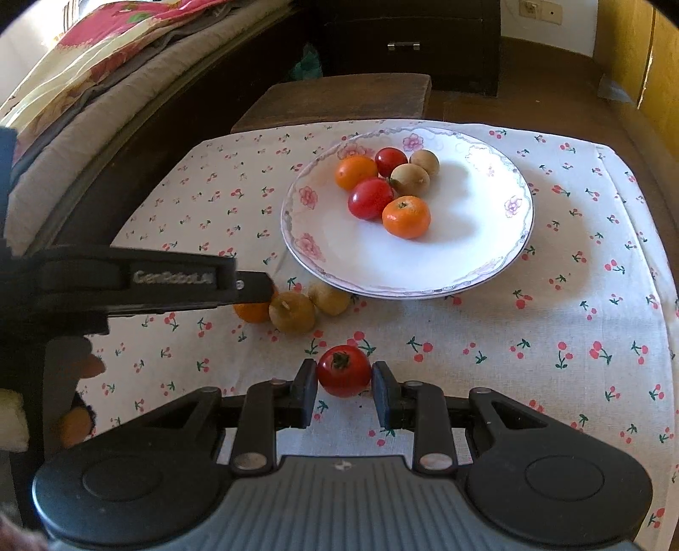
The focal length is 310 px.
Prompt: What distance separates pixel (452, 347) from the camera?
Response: From the viewpoint of this photo, pixel (452, 347) is 0.184 m away.

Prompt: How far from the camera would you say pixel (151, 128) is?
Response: Pixel (151, 128) lies at roughly 0.373 m from the camera.

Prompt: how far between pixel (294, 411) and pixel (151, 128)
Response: The 3D distance between pixel (294, 411) and pixel (151, 128) comes to 0.492 m.

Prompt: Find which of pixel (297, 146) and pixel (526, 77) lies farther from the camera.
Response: Checking pixel (297, 146) against pixel (526, 77), the farther from the camera turns out to be pixel (526, 77).

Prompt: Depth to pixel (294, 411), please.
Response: Looking through the camera, pixel (294, 411) is about 0.092 m away.

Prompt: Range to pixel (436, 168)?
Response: The distance between the lens and pixel (436, 168) is 0.242 m.

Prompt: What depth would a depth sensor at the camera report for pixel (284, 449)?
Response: By my estimate, pixel (284, 449) is 0.174 m from the camera.

